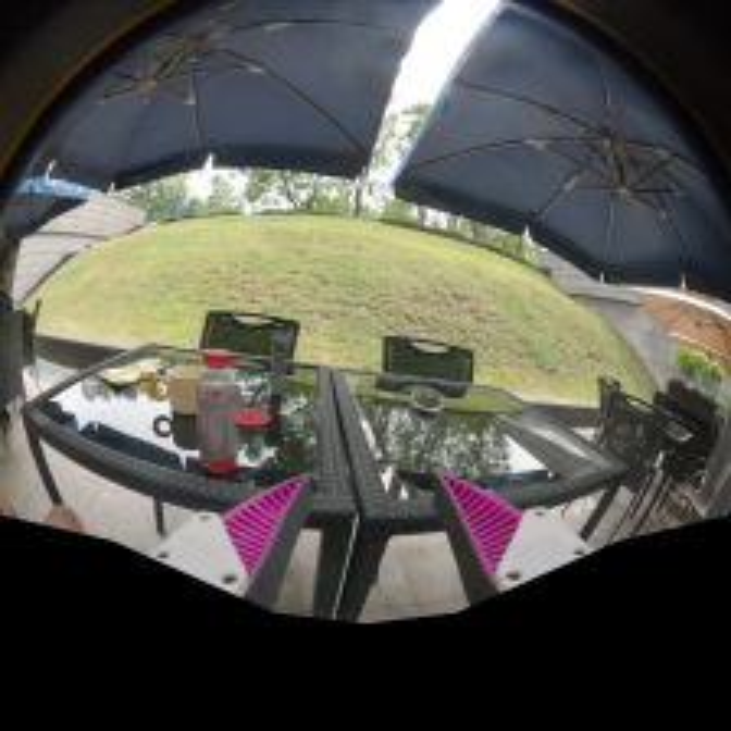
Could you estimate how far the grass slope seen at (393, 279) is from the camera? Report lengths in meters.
about 4.31 m

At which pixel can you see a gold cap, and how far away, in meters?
no gold cap in this image

